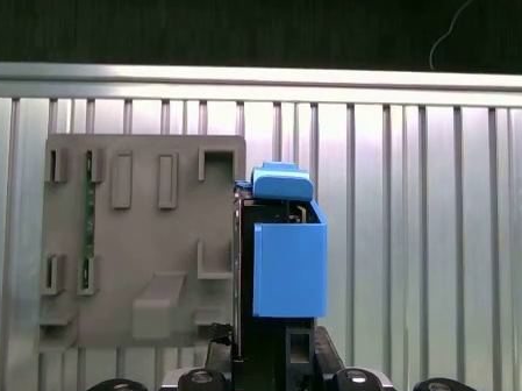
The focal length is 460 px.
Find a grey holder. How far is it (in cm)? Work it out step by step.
Location: (141, 234)
Endpoints: (141, 347), (143, 135)
Apparent size = sqrt((143 - 141)**2 + (347 - 135)**2) = 212 px
Actual size ~ 21.5 cm
Distance = focal length * actual size / apparent size = 460 * 21.5 / 212 = 46.7 cm
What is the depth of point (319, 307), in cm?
12.2
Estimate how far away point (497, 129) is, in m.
0.504
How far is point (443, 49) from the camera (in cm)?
133.6
